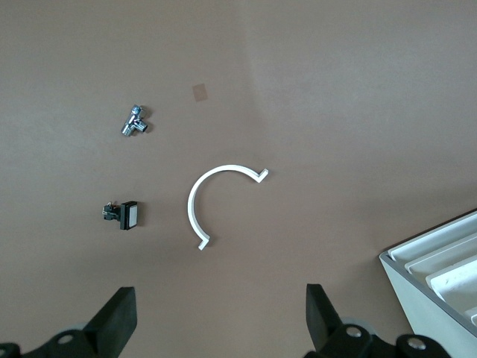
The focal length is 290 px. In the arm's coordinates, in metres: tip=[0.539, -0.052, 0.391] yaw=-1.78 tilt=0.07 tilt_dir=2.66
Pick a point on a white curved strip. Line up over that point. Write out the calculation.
White curved strip: at (257, 177)
Where the gripper would land: (239, 183)
Gap right in the picture ≈ 0.035 m
Gap up in the picture ≈ 0.014 m
Picture right, in the arm's axes = (cos(yaw), sin(yaw)) = (cos(-1.78), sin(-1.78)) = (-0.208, -0.978)
Picture up, in the arm's axes = (-sin(yaw), cos(yaw)) = (0.978, -0.208)
Move = gap right * picture right + gap up * picture up = 0.035 * (-0.208, -0.978) + 0.014 * (0.978, -0.208) = (0.006, -0.037) m
Target = tip + move = (0.539, -0.052) + (0.006, -0.037) = (0.545, -0.089) m
Length of the move = sqrt(0.006^2 + (-0.037)^2) = 0.037 m
Lined up before moving (within 0.02 m)? 0.037 >= 0.02, so no
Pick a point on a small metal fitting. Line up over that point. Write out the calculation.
Small metal fitting: at (135, 122)
Where the gripper would land: (239, 183)
Gap right in the picture ≈ -0.189 m
Gap up in the picture ≈ 0.119 m
Picture right, in the arm's axes = (cos(yaw), sin(yaw)) = (cos(-1.78), sin(-1.78)) = (-0.208, -0.978)
Picture up, in the arm's axes = (-sin(yaw), cos(yaw)) = (0.978, -0.208)
Move = gap right * picture right + gap up * picture up = -0.189 * (-0.208, -0.978) + 0.119 * (0.978, -0.208) = (0.156, 0.160) m
Target = tip + move = (0.539, -0.052) + (0.156, 0.160) = (0.695, 0.108) m
Length of the move = sqrt(0.156^2 + 0.160^2) = 0.223 m
Lined up before moving (within 0.02 m)? 0.223 >= 0.02, so no
